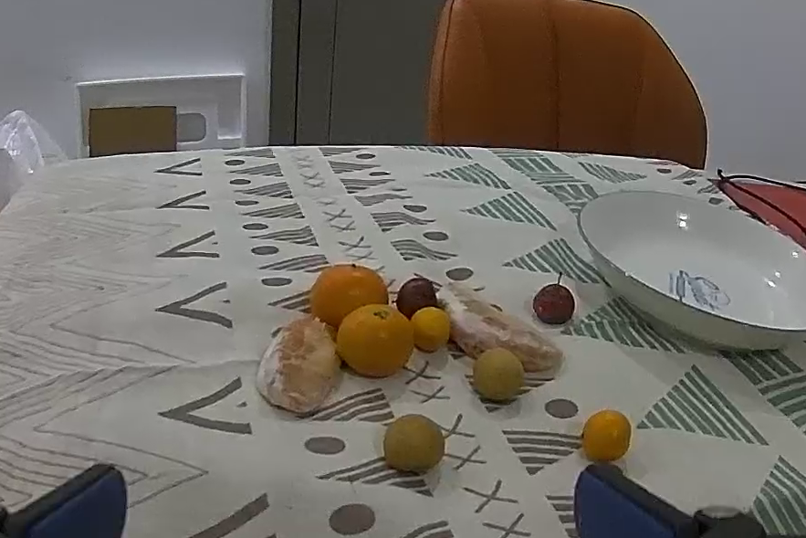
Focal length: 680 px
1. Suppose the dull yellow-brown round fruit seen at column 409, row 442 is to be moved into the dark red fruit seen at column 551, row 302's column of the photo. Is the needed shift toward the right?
Yes
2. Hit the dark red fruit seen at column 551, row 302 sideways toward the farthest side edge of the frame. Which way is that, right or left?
Left
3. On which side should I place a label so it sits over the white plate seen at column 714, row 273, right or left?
Right
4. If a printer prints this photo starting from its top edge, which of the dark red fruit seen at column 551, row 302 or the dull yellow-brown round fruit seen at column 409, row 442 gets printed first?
The dark red fruit
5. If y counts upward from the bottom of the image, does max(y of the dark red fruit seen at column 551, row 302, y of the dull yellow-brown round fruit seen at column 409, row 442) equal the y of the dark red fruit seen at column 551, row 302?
Yes
